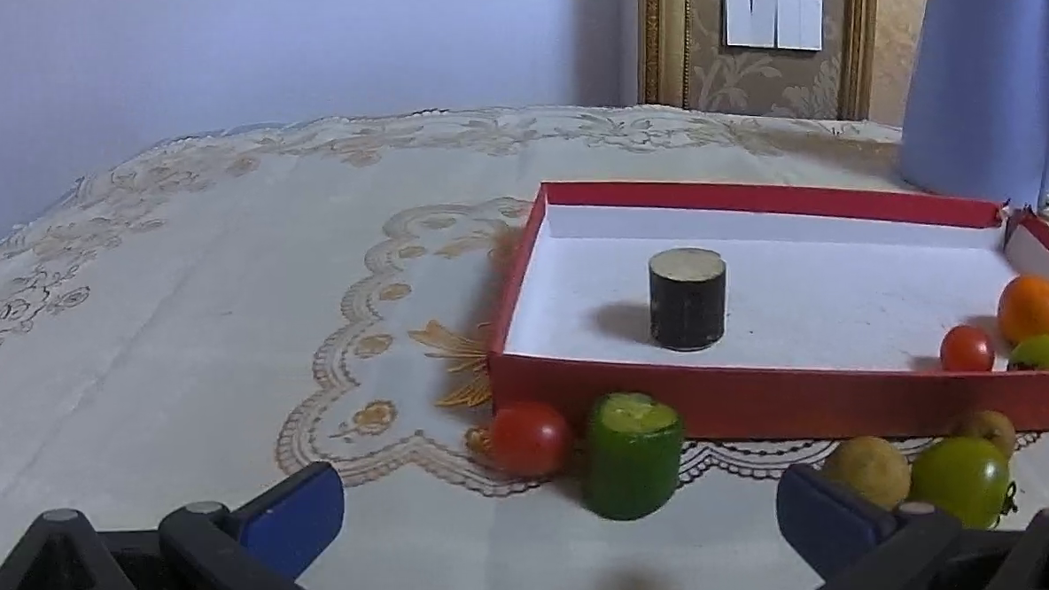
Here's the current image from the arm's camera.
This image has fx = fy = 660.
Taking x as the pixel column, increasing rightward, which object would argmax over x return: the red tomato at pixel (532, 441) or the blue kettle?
the blue kettle
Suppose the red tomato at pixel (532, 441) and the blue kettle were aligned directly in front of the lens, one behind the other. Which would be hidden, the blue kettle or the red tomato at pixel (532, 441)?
the blue kettle
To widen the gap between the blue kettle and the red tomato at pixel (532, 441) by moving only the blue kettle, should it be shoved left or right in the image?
right
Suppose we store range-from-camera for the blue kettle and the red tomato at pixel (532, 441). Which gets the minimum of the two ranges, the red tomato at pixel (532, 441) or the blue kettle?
the red tomato
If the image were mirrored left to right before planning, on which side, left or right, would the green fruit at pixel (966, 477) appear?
left
